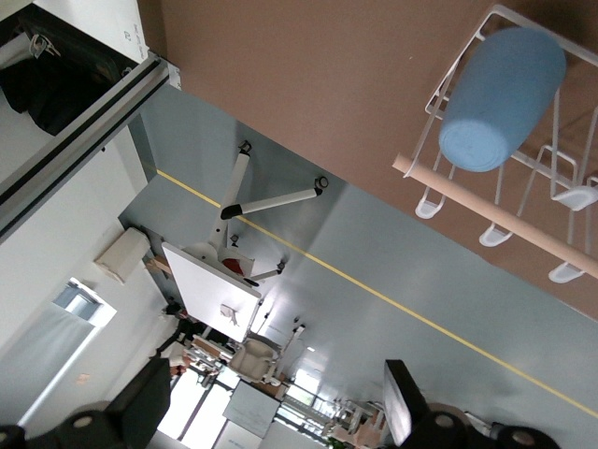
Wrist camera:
Input: find the forward offset of the light-blue cup from the fingertips along the gripper's axis
a) 13 cm b) 9 cm
Output: a
Input: Lateral offset, tool tip to the light-blue cup?
a) right: 17 cm b) left: 17 cm
Output: a
